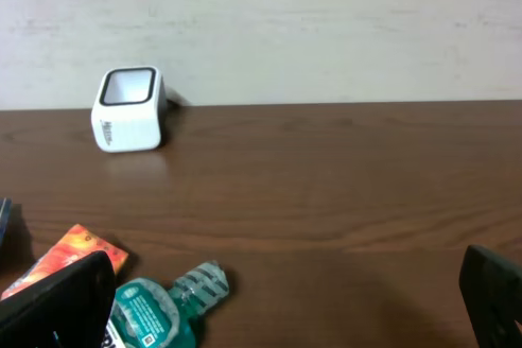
Prompt: In the wrist cam view, is the teal mouthwash bottle at <153, 311> up or down from where the gripper points, and by how much?
Response: Looks like 115 mm down.

Prompt: How far are the gripper fingertips from the orange snack pack at <77, 243>?
Response: That's about 246 mm.

Prompt: Is the target, the teal mouthwash bottle at <153, 311>, left or right of where the fingers are?
Response: I'd say left.

Prompt: The teal mouthwash bottle at <153, 311> — how far ahead of the fingertips along the approach axis?
Response: 89 mm forward.

